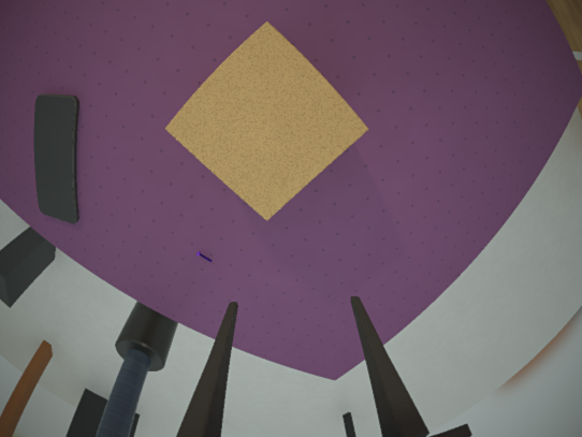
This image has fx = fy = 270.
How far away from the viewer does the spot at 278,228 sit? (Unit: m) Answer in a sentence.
Looking through the camera, the spot at 278,228 is about 0.276 m away.
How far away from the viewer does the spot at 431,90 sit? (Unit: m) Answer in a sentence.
Looking through the camera, the spot at 431,90 is about 0.220 m away.
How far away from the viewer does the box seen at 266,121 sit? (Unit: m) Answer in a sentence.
Looking through the camera, the box seen at 266,121 is about 0.152 m away.
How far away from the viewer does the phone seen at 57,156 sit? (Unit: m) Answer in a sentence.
Looking through the camera, the phone seen at 57,156 is about 0.213 m away.
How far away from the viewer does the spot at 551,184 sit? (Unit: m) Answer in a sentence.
Looking through the camera, the spot at 551,184 is about 1.134 m away.
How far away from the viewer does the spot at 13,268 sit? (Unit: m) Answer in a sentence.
Looking through the camera, the spot at 13,268 is about 0.725 m away.
